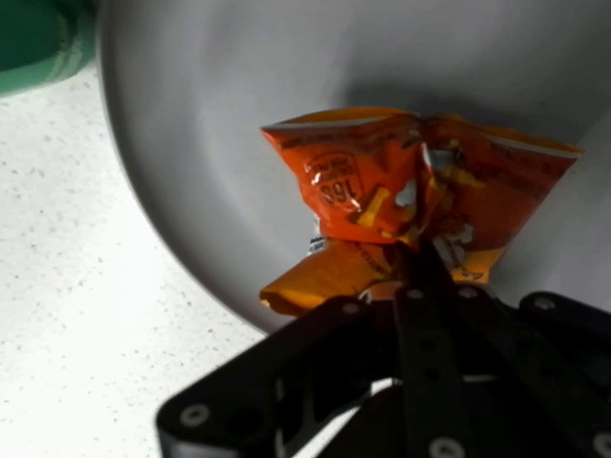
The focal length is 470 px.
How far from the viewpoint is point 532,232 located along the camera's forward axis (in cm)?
20.4

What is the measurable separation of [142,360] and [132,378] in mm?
16

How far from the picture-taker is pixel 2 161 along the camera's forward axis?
22.8cm

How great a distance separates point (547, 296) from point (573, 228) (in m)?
0.10

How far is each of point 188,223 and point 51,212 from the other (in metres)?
0.07

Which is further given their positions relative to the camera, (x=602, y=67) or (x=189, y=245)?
(x=189, y=245)

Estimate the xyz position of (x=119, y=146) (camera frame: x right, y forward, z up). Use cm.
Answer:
(-7.6, 19.7, 3.4)

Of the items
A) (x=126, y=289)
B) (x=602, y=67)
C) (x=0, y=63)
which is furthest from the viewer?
(x=126, y=289)

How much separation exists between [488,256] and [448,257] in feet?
0.05

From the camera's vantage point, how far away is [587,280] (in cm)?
20.8

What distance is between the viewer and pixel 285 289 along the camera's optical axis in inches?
6.21

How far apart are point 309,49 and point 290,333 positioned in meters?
0.12

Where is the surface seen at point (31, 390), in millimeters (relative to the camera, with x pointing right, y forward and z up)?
(-167, 296, -99)

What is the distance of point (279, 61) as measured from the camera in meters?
0.19

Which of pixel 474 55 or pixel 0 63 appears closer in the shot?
pixel 0 63

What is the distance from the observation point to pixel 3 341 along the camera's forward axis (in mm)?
280

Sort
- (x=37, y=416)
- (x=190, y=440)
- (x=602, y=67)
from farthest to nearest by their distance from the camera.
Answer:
1. (x=37, y=416)
2. (x=602, y=67)
3. (x=190, y=440)

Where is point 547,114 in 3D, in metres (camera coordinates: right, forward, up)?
(0.097, 0.182, 0.046)

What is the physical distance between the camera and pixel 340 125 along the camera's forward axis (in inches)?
6.25

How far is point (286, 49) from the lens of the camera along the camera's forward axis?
0.609 ft

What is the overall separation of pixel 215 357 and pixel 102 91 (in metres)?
0.15

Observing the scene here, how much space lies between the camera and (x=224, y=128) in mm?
203

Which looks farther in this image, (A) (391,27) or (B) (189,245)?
(B) (189,245)
